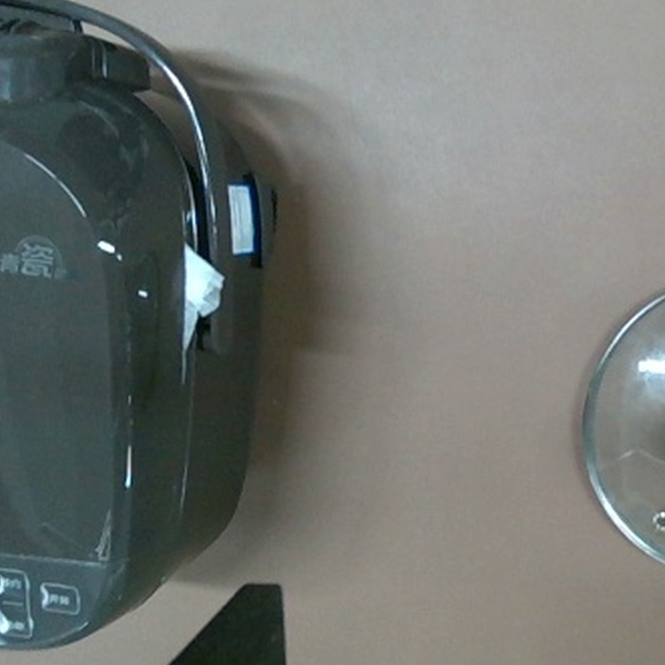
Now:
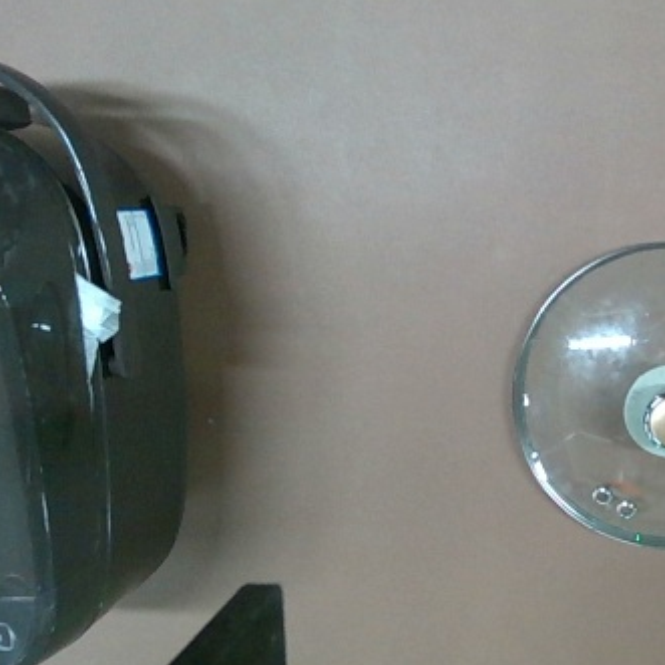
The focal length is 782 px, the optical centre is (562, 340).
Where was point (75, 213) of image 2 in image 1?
[191, 184]
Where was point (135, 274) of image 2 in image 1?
[235, 250]
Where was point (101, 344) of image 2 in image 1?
[200, 318]
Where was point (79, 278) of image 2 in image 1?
[187, 249]
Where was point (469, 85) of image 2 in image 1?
[578, 96]
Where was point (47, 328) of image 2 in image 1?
[144, 295]
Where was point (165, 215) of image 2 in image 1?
[264, 193]
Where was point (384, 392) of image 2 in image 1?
[454, 393]
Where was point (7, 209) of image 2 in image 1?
[126, 173]
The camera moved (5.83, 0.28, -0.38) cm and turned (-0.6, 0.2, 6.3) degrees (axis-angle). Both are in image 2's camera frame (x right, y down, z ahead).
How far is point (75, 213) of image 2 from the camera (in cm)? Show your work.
In image 1: (191, 184)
Lens distortion: small
Without the rotation = (191, 184) rotated by (0.6, -0.2, -6.3) degrees = (172, 217)
Disparity in x = 172 - 75 = 97 px
Pixels from centre = 172 - 562 = -390 px
Depth = (focal length * move right - pixels from centre * move ahead) / disparity = (782 * 5.83 - (-390) * (-0.38)) / 97 = (4559.06 - 148.2) / 97 = 4410.86 / 97 = 45.5 cm
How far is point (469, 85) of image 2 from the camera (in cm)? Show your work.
In image 1: (578, 96)
Lens distortion: small
Without the rotation = (578, 96) rotated by (0.6, -0.2, -6.3) degrees = (548, 87)
Disparity in x = 548 - 469 = 79 px
Pixels from centre = 548 - 562 = -14 px
Depth = (focal length * move right - pixels from centre * move ahead) / disparity = (782 * 5.83 - (-14) * (-0.38)) / 79 = (4559.06 - 5.32) / 79 = 4553.74 / 79 = 57.6 cm
